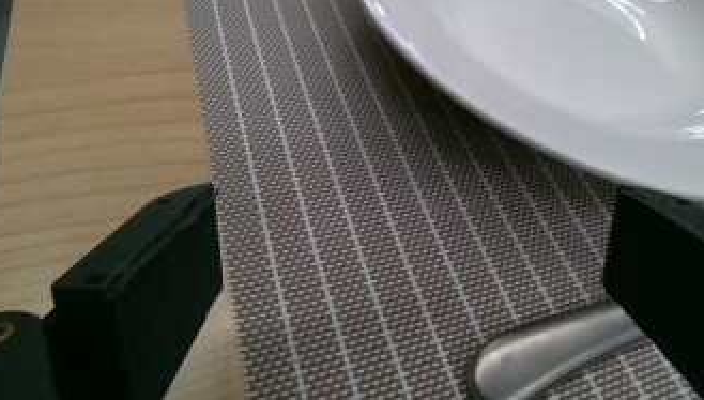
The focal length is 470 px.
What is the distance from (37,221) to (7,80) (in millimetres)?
63

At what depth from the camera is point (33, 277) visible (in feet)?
0.423

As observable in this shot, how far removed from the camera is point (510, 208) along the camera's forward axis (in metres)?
0.157

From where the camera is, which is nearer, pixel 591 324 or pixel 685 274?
pixel 685 274

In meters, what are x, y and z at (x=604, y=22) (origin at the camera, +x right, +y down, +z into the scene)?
(0.121, -0.085, 0.213)

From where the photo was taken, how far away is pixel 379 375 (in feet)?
0.408

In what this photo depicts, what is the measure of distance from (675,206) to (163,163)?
0.139 meters

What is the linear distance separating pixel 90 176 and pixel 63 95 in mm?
38

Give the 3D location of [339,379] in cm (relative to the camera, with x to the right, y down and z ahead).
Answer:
(-0.3, 4.7, 12.3)

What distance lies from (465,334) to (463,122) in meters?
0.082

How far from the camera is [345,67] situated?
0.611 ft

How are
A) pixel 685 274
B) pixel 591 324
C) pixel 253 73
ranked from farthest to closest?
1. pixel 253 73
2. pixel 591 324
3. pixel 685 274

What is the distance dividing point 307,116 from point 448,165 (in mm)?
54

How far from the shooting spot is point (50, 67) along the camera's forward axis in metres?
0.170

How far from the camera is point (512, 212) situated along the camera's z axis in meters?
0.157

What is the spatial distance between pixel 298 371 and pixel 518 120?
9.1 centimetres

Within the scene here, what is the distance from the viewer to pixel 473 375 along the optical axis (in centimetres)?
12.2

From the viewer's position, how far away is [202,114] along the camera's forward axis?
0.165 m

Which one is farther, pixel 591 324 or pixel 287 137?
pixel 287 137

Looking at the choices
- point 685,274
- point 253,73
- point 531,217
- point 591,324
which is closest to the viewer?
point 685,274

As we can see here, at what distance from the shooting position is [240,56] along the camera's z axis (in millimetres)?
183

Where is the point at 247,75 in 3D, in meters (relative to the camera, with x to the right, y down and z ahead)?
(-0.040, -0.047, 0.178)

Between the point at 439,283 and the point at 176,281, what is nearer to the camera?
the point at 176,281
